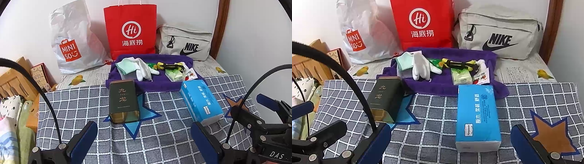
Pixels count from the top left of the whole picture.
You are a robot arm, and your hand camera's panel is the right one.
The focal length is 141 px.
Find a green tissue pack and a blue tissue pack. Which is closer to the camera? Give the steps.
Green tissue pack: at (460, 76), depth ≈ 41.4 cm
Blue tissue pack: at (478, 116), depth ≈ 27.6 cm
Comparison: 27.6 < 41.4
Answer: blue tissue pack
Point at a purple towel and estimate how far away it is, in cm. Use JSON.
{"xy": [448, 86], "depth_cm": 37.8}
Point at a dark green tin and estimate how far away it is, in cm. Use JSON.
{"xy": [385, 100], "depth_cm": 31.7}
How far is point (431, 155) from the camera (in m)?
0.27
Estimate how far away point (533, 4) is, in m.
0.52
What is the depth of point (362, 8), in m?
0.39
